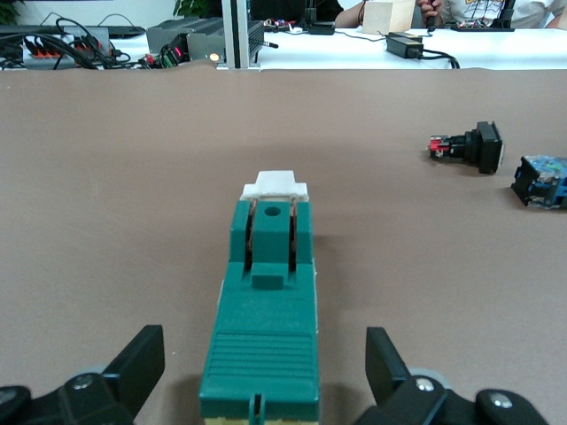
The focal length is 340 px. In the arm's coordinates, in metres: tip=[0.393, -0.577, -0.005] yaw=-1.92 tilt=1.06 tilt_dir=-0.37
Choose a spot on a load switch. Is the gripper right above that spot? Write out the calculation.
Load switch: at (267, 300)
Spot straight below the gripper: (264, 346)
Error right in the picture ~ 0.001 m
Error up in the picture ~ 0.006 m
Picture right, in the arm's axes = (cos(yaw), sin(yaw)) = (cos(-1.92), sin(-1.92)) = (-0.342, -0.940)
Picture up, in the arm's axes = (-sin(yaw), cos(yaw)) = (0.940, -0.342)
Move = error right * picture right + error up * picture up = 0.001 * (-0.342, -0.940) + 0.006 * (0.940, -0.342) = (0.005, -0.003) m
New position = tip + move = (0.393, -0.577) + (0.005, -0.003) = (0.398, -0.580) m
Length of the move = sqrt(0.005**2 + (-0.003)**2) = 0.006 m
Lined up (within 0.02 m)? 0.006 < 0.02, so yes
